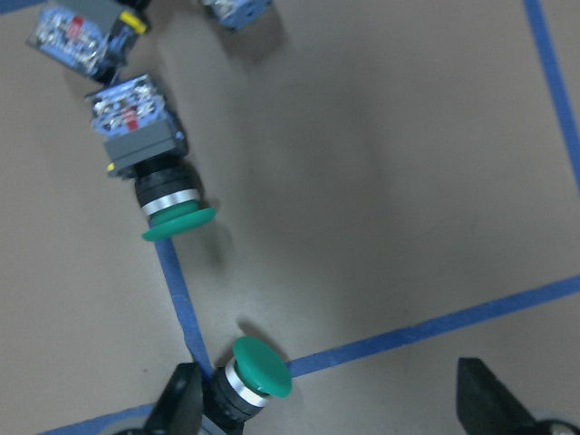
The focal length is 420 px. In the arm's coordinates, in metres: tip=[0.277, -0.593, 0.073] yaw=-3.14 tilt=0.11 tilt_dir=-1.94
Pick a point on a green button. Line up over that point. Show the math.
Green button: pixel (263, 371)
Spot straight below the gripper: (310, 319)
Error right in the image ≈ -0.026 m
Error up in the image ≈ -0.017 m
Image right, in the arm's axes = (cos(yaw), sin(yaw)) = (cos(-3.14), sin(-3.14)) = (-1.000, -0.002)
Image up, in the arm's axes = (-sin(yaw), cos(yaw)) = (0.002, -1.000)
Move = error right × image right + error up × image up = -0.026 × (-1.000, -0.002) + (-0.017) × (0.002, -1.000) = (0.026, 0.017) m
Target = tip + move = (0.277, -0.593) + (0.026, 0.017) = (0.303, -0.576) m
Distance to move = √(0.026² + 0.017²) = 0.031 m
Lined up to begin with (within 0.02 m)? 0.031 ≥ 0.02, so no
